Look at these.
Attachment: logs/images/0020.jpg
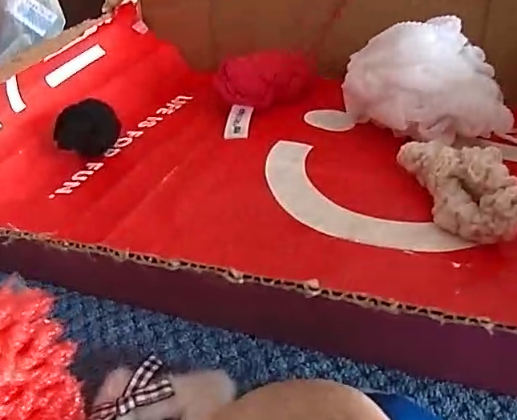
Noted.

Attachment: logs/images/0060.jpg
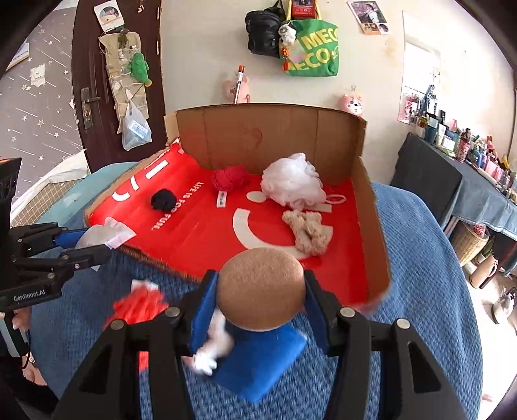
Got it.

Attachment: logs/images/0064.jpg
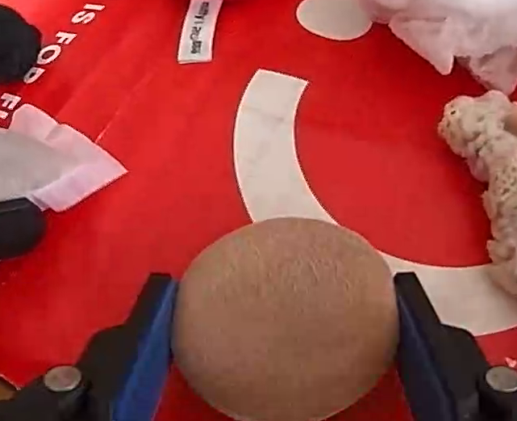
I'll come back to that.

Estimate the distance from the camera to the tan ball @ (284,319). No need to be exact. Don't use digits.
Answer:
eleven centimetres
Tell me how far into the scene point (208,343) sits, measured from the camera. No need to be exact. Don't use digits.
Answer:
eleven centimetres
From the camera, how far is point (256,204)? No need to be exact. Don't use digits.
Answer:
fifteen centimetres
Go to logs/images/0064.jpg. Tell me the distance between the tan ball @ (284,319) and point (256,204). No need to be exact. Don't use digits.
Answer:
five centimetres
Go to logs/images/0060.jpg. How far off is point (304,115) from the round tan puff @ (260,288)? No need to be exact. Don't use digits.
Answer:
twenty-nine centimetres
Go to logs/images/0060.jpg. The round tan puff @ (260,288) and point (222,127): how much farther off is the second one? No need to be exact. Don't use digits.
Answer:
twenty-three centimetres
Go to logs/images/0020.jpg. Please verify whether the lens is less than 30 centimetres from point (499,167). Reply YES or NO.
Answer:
YES
